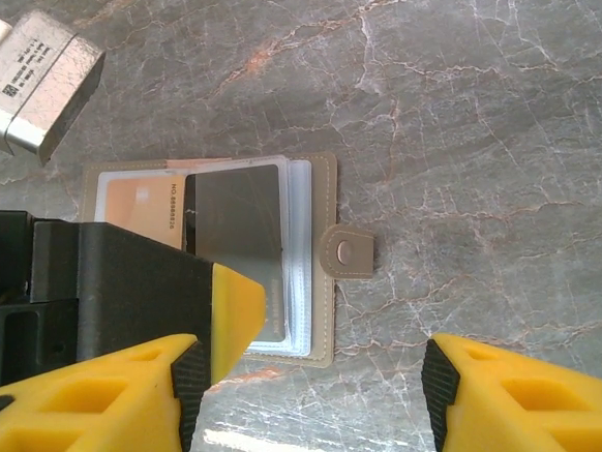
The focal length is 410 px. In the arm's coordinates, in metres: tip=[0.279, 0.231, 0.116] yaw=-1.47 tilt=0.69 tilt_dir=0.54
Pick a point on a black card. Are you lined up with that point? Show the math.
Black card: at (232, 229)
Going straight down, the gripper lands at: (386, 309)
Offset right in the image ≈ -0.075 m
Offset up in the image ≈ 0.040 m
Image right, in the arm's axes = (cos(yaw), sin(yaw)) = (cos(-1.47), sin(-1.47)) = (0.101, -0.995)
Image up, in the arm's axes = (-sin(yaw), cos(yaw)) = (0.995, 0.101)
Move = offset right × image right + offset up × image up = -0.075 × (0.101, -0.995) + 0.040 × (0.995, 0.101) = (0.032, 0.079) m
Target = tip + move = (0.279, 0.231) + (0.032, 0.079) = (0.311, 0.310) m
Length of the move = √(0.032² + 0.079²) = 0.085 m
Lined up (within 0.02 m)? 0.085 ≥ 0.02, so no
